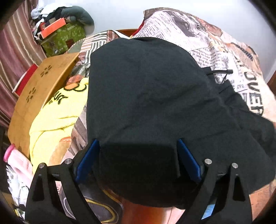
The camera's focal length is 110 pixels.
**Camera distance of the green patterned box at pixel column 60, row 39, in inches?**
25.7 inches

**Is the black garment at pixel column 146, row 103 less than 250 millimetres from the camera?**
Yes

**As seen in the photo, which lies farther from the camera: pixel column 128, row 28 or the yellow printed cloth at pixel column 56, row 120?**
Pixel column 128, row 28

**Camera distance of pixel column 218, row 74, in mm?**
197 millimetres

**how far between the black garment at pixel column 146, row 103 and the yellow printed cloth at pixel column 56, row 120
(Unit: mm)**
137 millimetres

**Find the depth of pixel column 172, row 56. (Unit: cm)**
14.6 centimetres

